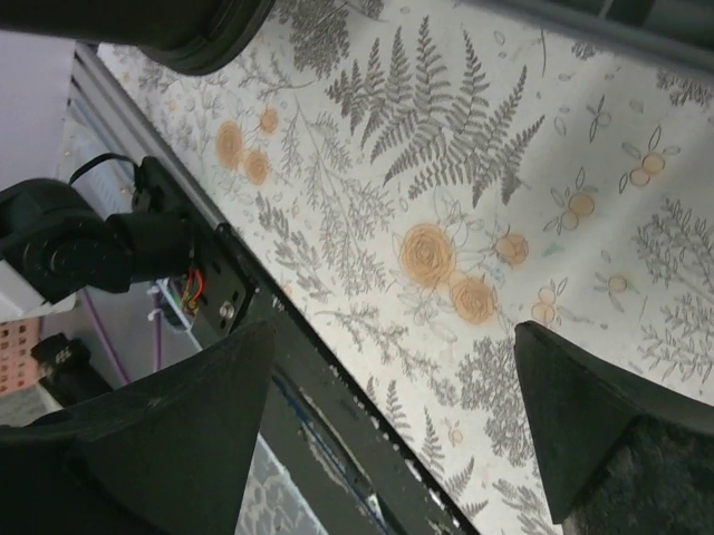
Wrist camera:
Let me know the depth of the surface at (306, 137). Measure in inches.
The surface at (306, 137) sits about 14.1 in away.

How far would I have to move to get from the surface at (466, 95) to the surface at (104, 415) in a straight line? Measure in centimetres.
~24.6 cm

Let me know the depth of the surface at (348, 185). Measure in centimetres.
The camera is 33.6 cm from the surface at (348, 185).

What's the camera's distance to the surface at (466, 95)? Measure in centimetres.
That's 26.9 cm.

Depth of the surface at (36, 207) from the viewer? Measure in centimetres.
36.7 cm from the camera.

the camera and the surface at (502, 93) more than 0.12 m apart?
yep

